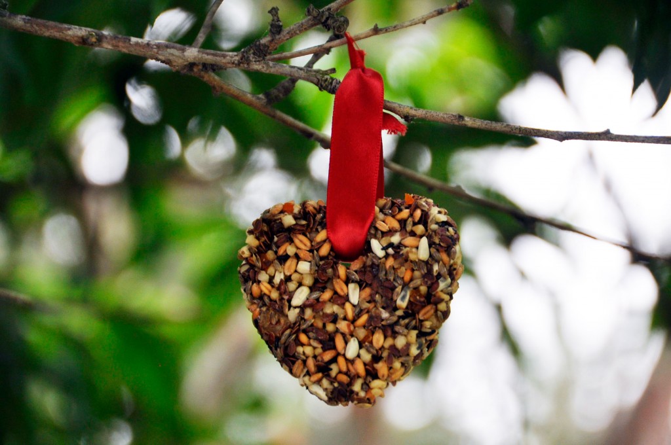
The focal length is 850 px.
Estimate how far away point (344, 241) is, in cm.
29.9
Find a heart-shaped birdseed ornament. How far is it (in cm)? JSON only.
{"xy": [351, 298], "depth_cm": 30.0}
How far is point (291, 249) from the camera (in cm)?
30.7
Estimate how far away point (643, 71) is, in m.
0.442
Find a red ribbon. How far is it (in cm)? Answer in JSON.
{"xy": [356, 156], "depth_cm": 30.3}
